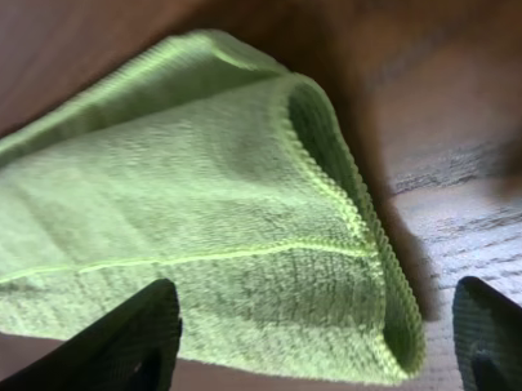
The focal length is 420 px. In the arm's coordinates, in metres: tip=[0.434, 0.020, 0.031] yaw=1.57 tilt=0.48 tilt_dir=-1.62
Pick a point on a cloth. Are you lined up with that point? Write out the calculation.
Cloth: at (181, 180)
Where the gripper would land: (360, 241)
Gap right in the picture ~ -0.055 m
Gap up in the picture ~ 0.012 m
Picture right, in the arm's axes = (cos(yaw), sin(yaw)) = (cos(1.57), sin(1.57)) = (0.001, 1.000)
Picture up, in the arm's axes = (-sin(yaw), cos(yaw)) = (-1.000, 0.001)
Move = gap right * picture right + gap up * picture up = -0.055 * (0.001, 1.000) + 0.012 * (-1.000, 0.001) = (-0.012, -0.055) m
Target = tip + move = (0.434, 0.020) + (-0.012, -0.055) = (0.422, -0.035) m
Length of the move = sqrt((-0.012)**2 + (-0.055)**2) = 0.056 m
Lined up (within 0.02 m)? 0.056 >= 0.02, so no
